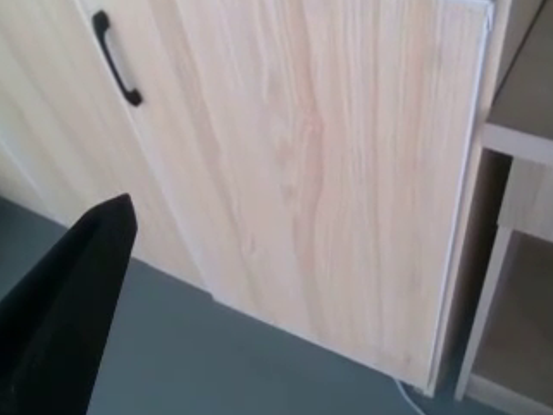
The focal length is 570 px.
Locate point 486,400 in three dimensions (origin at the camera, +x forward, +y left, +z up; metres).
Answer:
(0.976, -0.376, -0.345)

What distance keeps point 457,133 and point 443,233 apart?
0.147 meters

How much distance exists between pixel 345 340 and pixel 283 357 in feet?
0.697

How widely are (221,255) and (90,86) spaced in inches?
13.06

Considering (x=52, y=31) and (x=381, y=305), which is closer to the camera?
(x=52, y=31)

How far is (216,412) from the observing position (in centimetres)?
104.7

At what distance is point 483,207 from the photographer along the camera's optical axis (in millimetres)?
598

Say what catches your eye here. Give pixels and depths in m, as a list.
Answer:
- cabinet (300, 119): 0.587 m

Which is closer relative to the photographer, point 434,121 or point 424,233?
point 434,121

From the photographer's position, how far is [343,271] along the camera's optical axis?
774mm

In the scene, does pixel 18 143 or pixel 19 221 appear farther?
pixel 19 221

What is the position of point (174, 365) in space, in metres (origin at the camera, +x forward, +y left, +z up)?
(1.119, 0.202, -0.318)

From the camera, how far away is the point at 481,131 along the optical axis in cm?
48.8

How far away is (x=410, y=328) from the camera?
800 mm

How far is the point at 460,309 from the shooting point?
782mm

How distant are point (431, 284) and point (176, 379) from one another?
2.002ft

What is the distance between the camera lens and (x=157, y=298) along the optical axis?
1223mm

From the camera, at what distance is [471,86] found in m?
0.456
